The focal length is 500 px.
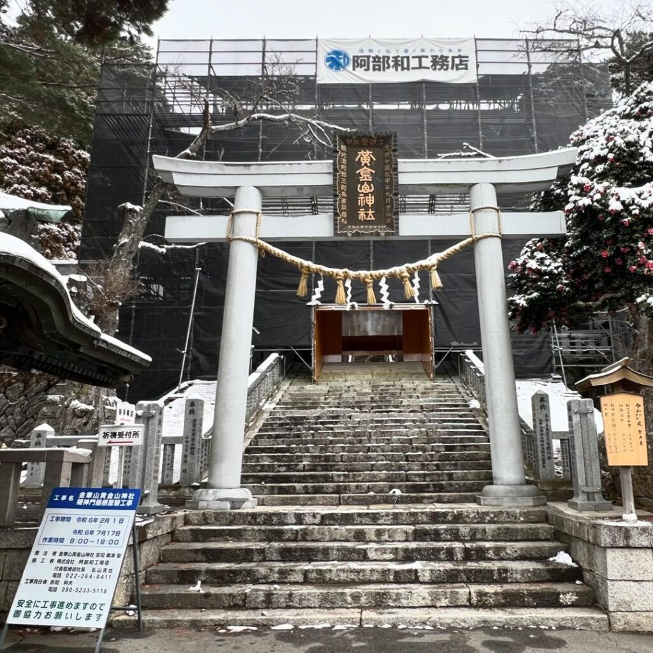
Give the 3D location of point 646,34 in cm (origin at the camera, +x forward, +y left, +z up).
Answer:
(937, -599, 546)

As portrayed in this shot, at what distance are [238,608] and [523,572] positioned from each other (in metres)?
2.80

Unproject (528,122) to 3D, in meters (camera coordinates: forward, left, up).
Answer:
(16.23, -6.57, 6.63)

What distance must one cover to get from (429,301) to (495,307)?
25.4 feet

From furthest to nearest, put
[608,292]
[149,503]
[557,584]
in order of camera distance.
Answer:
1. [608,292]
2. [149,503]
3. [557,584]

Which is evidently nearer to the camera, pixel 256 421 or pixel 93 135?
pixel 256 421

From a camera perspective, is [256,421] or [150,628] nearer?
[150,628]

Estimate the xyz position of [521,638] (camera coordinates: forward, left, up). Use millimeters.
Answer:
(4102, -1597, -2553)

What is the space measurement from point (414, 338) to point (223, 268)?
6.75 m

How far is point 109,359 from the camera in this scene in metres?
5.14

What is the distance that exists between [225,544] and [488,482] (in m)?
4.11

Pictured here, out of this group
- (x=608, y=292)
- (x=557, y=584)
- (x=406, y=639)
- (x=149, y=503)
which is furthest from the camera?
(x=608, y=292)

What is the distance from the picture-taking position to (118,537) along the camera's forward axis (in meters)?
3.79

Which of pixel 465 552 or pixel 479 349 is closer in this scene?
pixel 465 552

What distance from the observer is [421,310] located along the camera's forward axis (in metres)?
16.2

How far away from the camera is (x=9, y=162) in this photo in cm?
1773

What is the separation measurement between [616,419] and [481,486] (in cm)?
318

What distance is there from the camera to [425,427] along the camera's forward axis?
9930 mm

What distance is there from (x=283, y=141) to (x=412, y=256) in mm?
5828

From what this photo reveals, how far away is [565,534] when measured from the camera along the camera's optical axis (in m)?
5.41

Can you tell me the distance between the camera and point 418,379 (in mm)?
13680

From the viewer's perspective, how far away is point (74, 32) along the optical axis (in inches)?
319

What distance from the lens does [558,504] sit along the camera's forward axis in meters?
6.63
